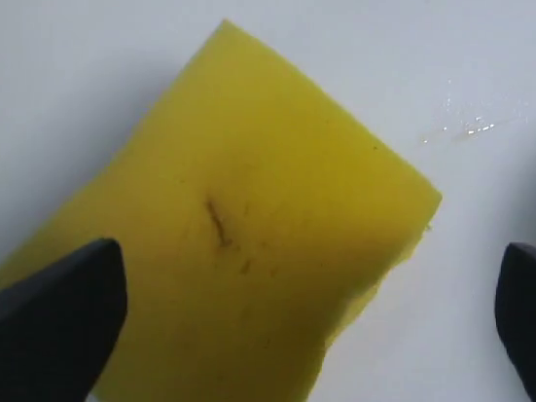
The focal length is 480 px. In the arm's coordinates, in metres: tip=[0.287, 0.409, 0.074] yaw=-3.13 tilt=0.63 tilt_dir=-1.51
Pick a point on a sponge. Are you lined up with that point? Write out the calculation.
Sponge: at (243, 205)
Spot straight below the gripper: (310, 300)
Error right in the image ≈ -0.021 m
Error up in the image ≈ 0.027 m
Image right, in the arm's axes = (cos(yaw), sin(yaw)) = (cos(-3.13), sin(-3.13)) = (-1.000, -0.012)
Image up, in the arm's axes = (-sin(yaw), cos(yaw)) = (0.012, -1.000)
Move = error right × image right + error up × image up = -0.021 × (-1.000, -0.012) + 0.027 × (0.012, -1.000) = (0.021, -0.027) m
New position = tip + move = (0.287, 0.409) + (0.021, -0.027) = (0.308, 0.382) m
Distance to move = √(0.021² + (-0.027)²) = 0.034 m
Lined up (within 0.02 m)? 0.034 ≥ 0.02, so no
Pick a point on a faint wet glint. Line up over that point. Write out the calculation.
Faint wet glint: at (471, 127)
Spot straight below the gripper: (310, 300)
Error right in the image ≈ 0.076 m
Error up in the image ≈ 0.082 m
Image right, in the arm's axes = (cos(yaw), sin(yaw)) = (cos(-3.13), sin(-3.13)) = (-1.000, -0.012)
Image up, in the arm's axes = (-sin(yaw), cos(yaw)) = (0.012, -1.000)
Move = error right × image right + error up × image up = 0.076 × (-1.000, -0.012) + 0.082 × (0.012, -1.000) = (-0.075, -0.083) m
New position = tip + move = (0.287, 0.409) + (-0.075, -0.083) = (0.212, 0.326) m
Distance to move = √((-0.075)² + (-0.083)²) = 0.112 m
Lined up already (within 0.02 m)? 0.112 ≥ 0.02, so no
